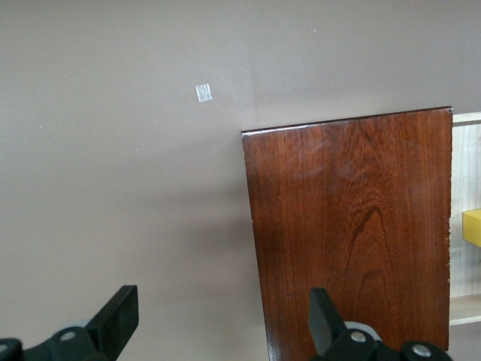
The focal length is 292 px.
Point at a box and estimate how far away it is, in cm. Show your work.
Location: (353, 233)
Edges: (255, 251), (449, 228)
Size in pixels = √((449 - 255)² + (251 - 228)²) = 195 px
Actual size ≈ 25.4 cm
Distance = focal length · actual size / size in pixels = 292 · 25.4 / 195 = 38.0 cm
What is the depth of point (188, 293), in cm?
61.4
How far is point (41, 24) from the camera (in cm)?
51.0
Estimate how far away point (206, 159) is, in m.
0.561
